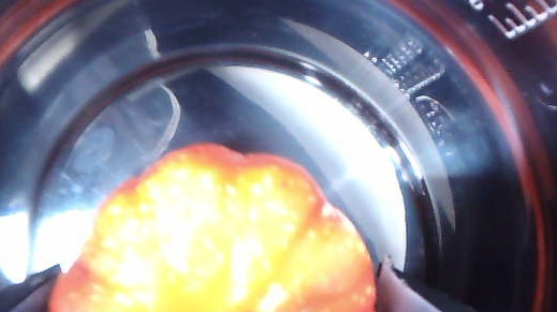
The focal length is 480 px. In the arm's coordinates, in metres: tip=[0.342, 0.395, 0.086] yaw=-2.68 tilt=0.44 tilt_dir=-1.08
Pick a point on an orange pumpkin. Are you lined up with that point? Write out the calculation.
Orange pumpkin: at (193, 249)
Going straight down, the gripper lands at: (221, 275)
Offset right in the image ≈ -0.005 m
Offset up in the image ≈ 0.009 m
Image right, in the arm's axes = (cos(yaw), sin(yaw)) = (cos(-2.68), sin(-2.68)) = (-0.895, -0.445)
Image up, in the arm's axes = (-sin(yaw), cos(yaw)) = (0.445, -0.895)
Move = offset right * image right + offset up * image up = -0.005 * (-0.895, -0.445) + 0.009 * (0.445, -0.895) = (0.008, -0.006) m
Goal = tip + move = (0.342, 0.395) + (0.008, -0.006) = (0.350, 0.389) m
Length of the move = sqrt(0.008^2 + (-0.006)^2) = 0.010 m
Lined up (within 0.02 m)? 0.010 < 0.02, so yes
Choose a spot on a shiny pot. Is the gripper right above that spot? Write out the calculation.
Shiny pot: at (471, 140)
Going straight down, the gripper lands at: (221, 275)
Offset right in the image ≈ 0.077 m
Offset up in the image ≈ 0.040 m
Image right, in the arm's axes = (cos(yaw), sin(yaw)) = (cos(-2.68), sin(-2.68)) = (-0.895, -0.445)
Image up, in the arm's axes = (-sin(yaw), cos(yaw)) = (0.445, -0.895)
Move = offset right * image right + offset up * image up = 0.077 * (-0.895, -0.445) + 0.040 * (0.445, -0.895) = (-0.051, -0.070) m
Goal = tip + move = (0.342, 0.395) + (-0.051, -0.070) = (0.291, 0.325) m
Length of the move = sqrt((-0.051)^2 + (-0.070)^2) = 0.087 m
Lined up (within 0.02 m)? 0.087 >= 0.02, so no
